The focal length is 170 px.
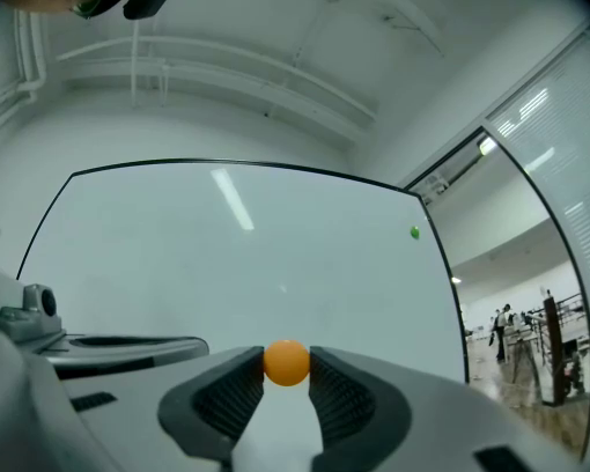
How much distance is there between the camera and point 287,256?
0.307 metres

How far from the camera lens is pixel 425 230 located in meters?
0.429

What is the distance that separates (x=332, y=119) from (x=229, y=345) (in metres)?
2.109

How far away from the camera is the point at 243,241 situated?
30.5cm

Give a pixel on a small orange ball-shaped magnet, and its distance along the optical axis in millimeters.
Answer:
(287,363), 92 millimeters

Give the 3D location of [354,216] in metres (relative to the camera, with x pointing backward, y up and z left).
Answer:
(-0.393, 0.045, -0.137)

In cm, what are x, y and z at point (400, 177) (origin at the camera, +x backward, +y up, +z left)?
(-129.2, 49.1, -85.6)

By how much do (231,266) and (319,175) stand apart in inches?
12.59

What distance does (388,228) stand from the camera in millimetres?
399

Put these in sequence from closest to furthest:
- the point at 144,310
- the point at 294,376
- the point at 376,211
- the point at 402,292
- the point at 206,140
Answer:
the point at 294,376
the point at 144,310
the point at 402,292
the point at 376,211
the point at 206,140

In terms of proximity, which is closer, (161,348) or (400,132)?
(161,348)

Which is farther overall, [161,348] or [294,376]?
[294,376]

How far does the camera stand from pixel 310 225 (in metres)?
0.354

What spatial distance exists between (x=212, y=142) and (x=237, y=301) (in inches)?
54.51

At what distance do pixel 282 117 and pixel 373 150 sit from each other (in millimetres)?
1023

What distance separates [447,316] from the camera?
0.301m

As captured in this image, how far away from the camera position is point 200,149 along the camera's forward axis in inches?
44.39

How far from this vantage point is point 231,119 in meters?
1.463
